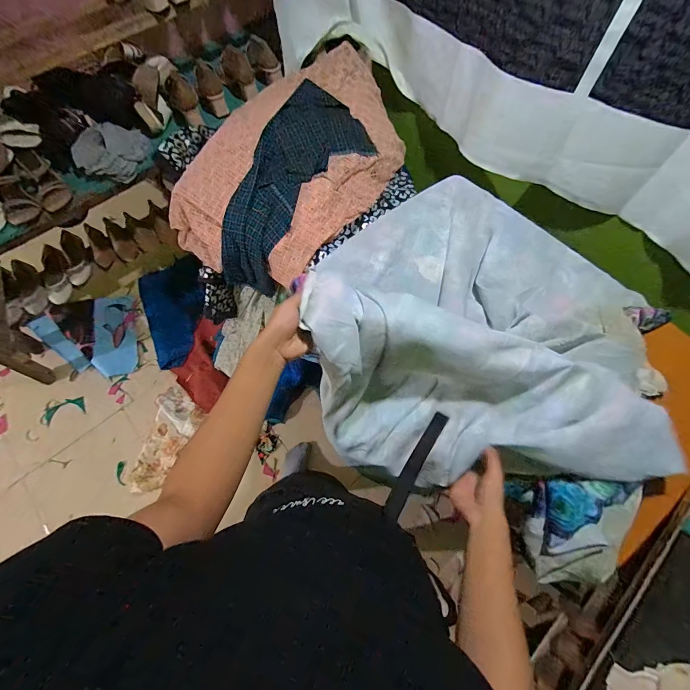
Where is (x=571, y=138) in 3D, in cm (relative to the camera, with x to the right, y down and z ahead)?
(56.8, -51.7, 86.1)

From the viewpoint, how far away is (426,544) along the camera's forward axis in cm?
115.8

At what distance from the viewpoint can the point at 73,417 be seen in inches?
54.65

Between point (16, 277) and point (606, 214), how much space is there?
1953mm

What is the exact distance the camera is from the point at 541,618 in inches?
42.80

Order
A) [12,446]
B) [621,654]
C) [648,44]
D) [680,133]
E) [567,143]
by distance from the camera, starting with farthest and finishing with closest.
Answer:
1. [12,446]
2. [567,143]
3. [680,133]
4. [648,44]
5. [621,654]

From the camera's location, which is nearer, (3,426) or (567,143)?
(567,143)

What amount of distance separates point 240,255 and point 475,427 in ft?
2.48

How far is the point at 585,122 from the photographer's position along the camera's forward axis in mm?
819

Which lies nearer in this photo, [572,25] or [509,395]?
[509,395]

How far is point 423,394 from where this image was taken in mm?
585

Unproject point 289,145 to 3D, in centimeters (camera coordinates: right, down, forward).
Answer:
(-14.8, -53.5, 92.3)

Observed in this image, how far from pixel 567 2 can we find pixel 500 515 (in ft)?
3.18

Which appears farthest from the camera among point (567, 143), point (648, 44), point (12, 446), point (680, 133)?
point (12, 446)

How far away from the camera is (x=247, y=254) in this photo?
3.148 feet

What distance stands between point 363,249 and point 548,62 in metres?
0.59

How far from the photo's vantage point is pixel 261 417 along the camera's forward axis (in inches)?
16.86

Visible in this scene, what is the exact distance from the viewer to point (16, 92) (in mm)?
993

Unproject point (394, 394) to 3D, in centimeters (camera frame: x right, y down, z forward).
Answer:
(8.6, 8.5, 59.1)

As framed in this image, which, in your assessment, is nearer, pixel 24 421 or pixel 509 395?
pixel 509 395

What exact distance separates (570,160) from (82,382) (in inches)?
74.11

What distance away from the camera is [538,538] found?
54.2cm

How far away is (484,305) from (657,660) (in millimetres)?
638
